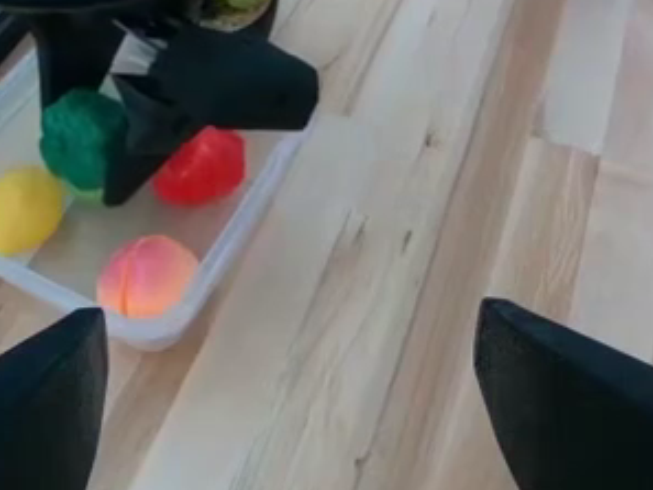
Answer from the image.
- how far away is the spot at pixel column 460, row 53 from the camera in this shot
(Unit: cm)
= 51.4
- how far away is the spot at pixel column 339, row 192 from the camera in this shot
(Unit: cm)
= 44.1
- how far away is the spot at pixel column 333, row 7 from the camera in this shot
(Unit: cm)
= 53.3
- how far away is the spot at pixel column 269, row 337 from the camera in this shot
(Unit: cm)
= 38.6
- how far away is the spot at pixel column 249, row 280 from the camera in this shot
(Unit: cm)
= 40.4
